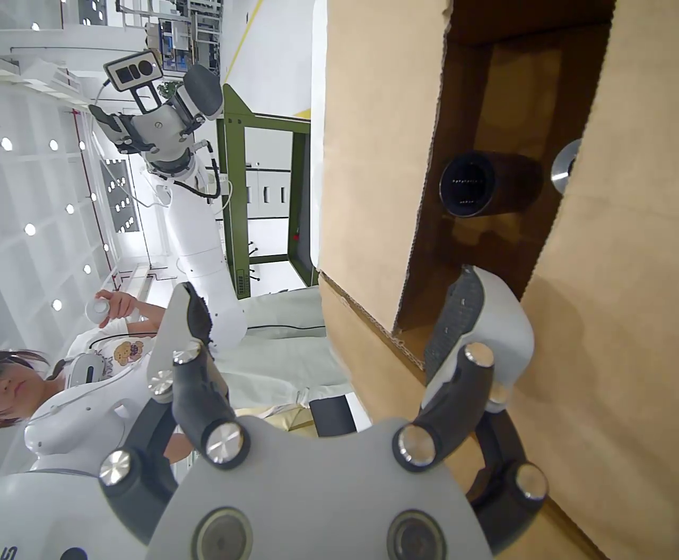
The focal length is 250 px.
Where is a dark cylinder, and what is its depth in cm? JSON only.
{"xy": [479, 183], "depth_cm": 19.8}
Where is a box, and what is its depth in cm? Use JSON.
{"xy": [531, 76], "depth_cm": 19.0}
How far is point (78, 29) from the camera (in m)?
3.96
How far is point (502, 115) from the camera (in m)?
0.22
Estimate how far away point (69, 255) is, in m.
5.17
